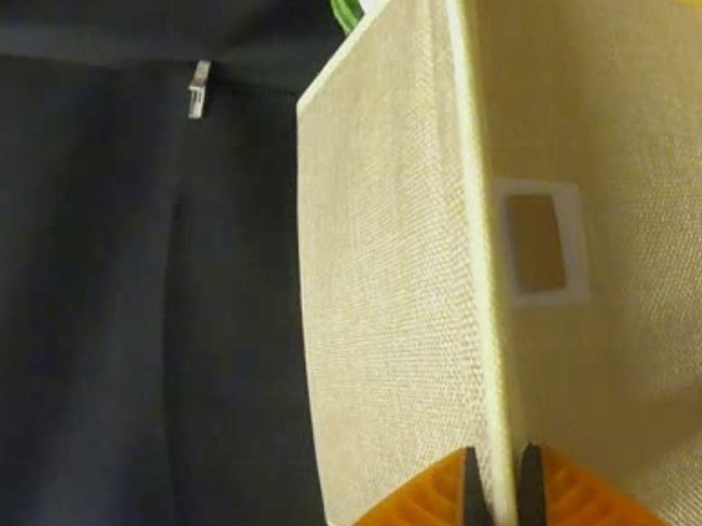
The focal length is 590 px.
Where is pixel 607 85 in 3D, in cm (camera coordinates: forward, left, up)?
(18.8, -8.9, 7.3)

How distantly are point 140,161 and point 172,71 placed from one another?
0.752 ft

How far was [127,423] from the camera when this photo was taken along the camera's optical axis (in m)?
1.002

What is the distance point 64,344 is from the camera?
99.9 cm

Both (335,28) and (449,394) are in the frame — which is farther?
(335,28)

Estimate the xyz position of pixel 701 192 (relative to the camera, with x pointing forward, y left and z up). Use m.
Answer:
(0.199, -0.134, 0.030)

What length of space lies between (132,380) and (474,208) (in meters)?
1.006

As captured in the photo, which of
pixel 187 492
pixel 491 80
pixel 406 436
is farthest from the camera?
pixel 187 492

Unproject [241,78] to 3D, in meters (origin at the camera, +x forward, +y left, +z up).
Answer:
(1.168, 0.243, 0.425)

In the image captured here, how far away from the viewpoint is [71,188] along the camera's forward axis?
1.051m

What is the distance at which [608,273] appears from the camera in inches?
6.80

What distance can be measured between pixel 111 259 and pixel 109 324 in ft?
0.442

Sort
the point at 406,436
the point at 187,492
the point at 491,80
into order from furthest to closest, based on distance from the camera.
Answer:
the point at 187,492 → the point at 406,436 → the point at 491,80

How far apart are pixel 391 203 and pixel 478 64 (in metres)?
0.069

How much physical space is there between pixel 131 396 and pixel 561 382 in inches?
39.61

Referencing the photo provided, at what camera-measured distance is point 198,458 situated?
102.0cm

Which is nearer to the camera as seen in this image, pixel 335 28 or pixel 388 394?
pixel 388 394

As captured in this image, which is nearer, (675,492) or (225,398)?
(675,492)

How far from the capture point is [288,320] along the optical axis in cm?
111.1

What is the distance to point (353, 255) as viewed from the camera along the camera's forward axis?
0.827ft

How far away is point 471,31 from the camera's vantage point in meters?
0.165

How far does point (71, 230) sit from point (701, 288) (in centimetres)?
108.0

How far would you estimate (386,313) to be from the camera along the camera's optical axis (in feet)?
0.711
